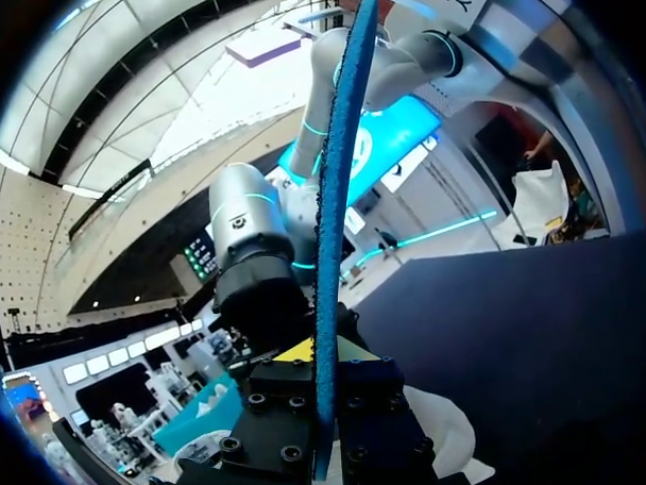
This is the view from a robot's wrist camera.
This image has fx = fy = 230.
[request] How far is the spot at (473, 229) from me, looking through this camera in cm? Tell me briefly.
[reply] Maybe 281.8 centimetres.
[request] Depth of the insole at pixel (329, 247) from the viewer in cm? Tell me briefly.
[reply] Approximately 6.1 centimetres.
[request] I want to know how far the spot at (409, 244) is from the camera. [cm] Answer in a sentence.
[reply] It's 507.2 centimetres away.
[request] Find the depth of the spot at (266, 111). [cm] Tell me briefly.
[reply] 546.8 centimetres.
